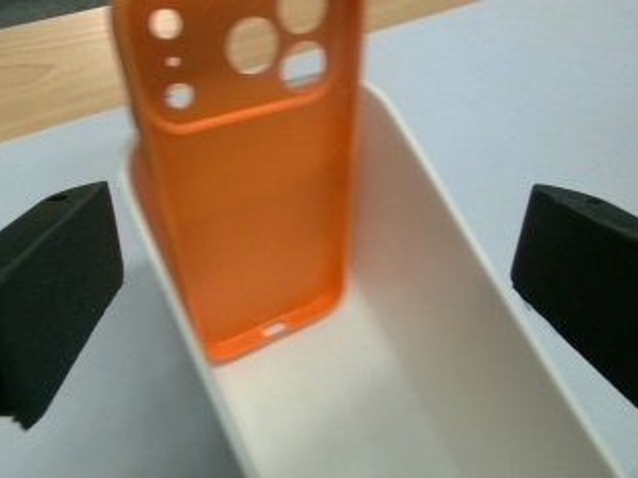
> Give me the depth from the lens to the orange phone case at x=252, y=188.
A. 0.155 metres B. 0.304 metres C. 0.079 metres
A. 0.155 metres
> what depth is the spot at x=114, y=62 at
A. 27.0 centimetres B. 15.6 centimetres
A. 27.0 centimetres
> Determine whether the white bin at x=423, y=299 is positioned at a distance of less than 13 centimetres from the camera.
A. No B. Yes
A. No
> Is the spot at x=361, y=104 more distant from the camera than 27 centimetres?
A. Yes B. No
B. No
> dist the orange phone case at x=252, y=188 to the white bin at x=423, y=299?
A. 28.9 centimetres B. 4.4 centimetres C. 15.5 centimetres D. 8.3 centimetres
D. 8.3 centimetres
